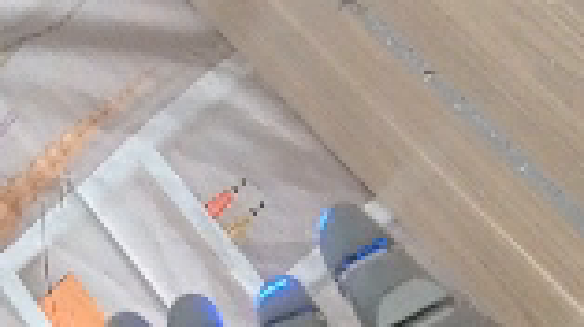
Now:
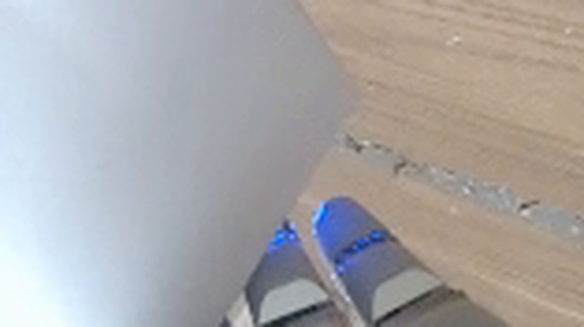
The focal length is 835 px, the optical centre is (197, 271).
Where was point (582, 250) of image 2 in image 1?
[459, 125]
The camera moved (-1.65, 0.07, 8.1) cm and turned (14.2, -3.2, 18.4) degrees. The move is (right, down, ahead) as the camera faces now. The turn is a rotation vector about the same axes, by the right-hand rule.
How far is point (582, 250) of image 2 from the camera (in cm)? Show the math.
Match in image 1: (459, 125)
Lens distortion: small, but non-square pixels can throw off triangulation
Estimated depth: about 36.2 cm
